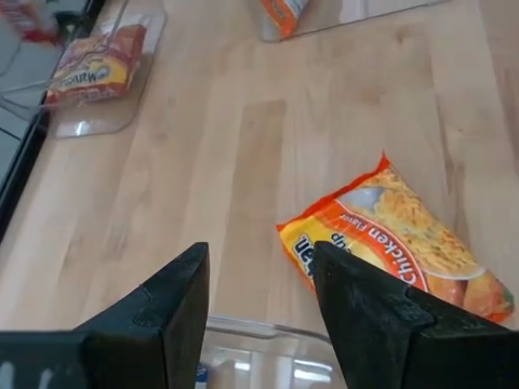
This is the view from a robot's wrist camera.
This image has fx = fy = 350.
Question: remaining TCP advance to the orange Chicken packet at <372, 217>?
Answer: The orange Chicken packet at <372, 217>: 14.0 cm.

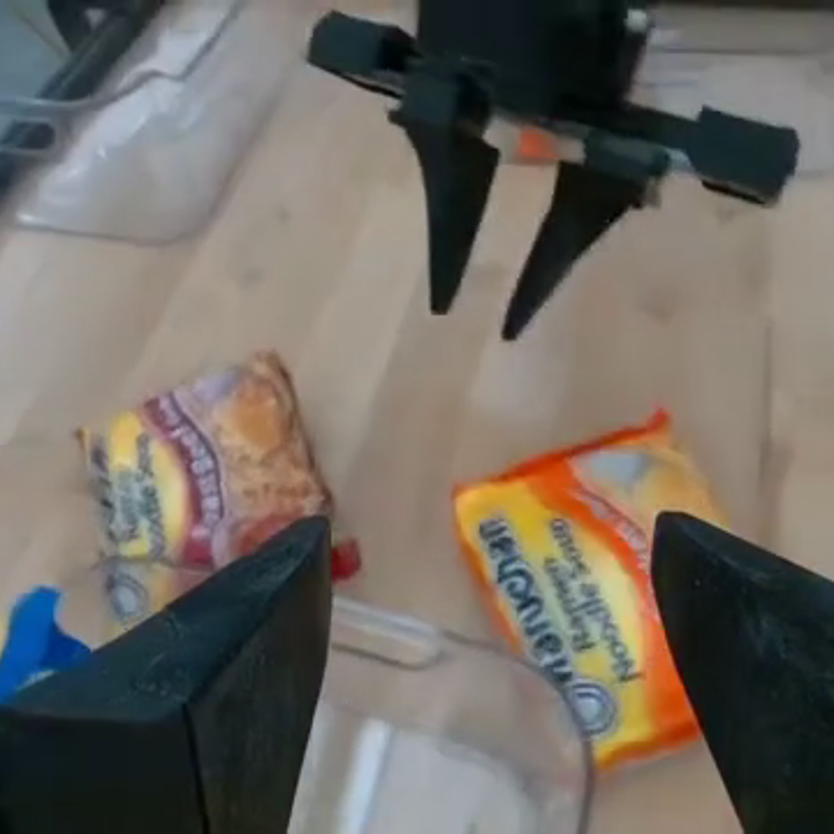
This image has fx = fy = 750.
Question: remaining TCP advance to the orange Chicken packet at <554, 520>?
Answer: The orange Chicken packet at <554, 520>: 17.6 cm.

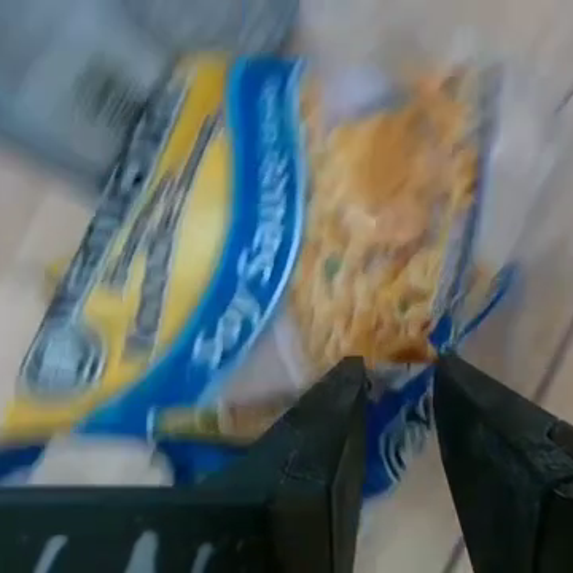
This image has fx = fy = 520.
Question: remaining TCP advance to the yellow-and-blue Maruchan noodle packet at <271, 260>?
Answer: The yellow-and-blue Maruchan noodle packet at <271, 260>: 1.3 cm.

